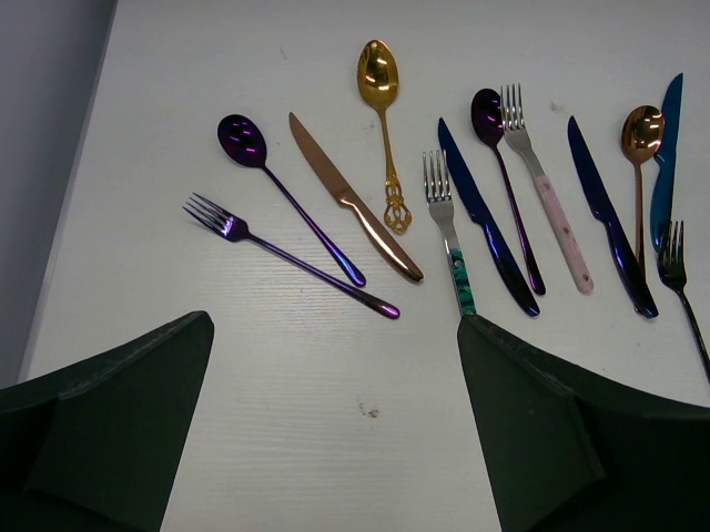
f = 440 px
In the image, the purple spoon at pixel (240, 137) is, relative to the dark blue knife at pixel (474, 204), on the left.
The photo shows the purple spoon at pixel (240, 137), relative to the gold spoon at pixel (378, 78), on the left.
Vertical direction in the photo, the gold spoon at pixel (378, 78) to the dark blue knife at pixel (474, 204): down.
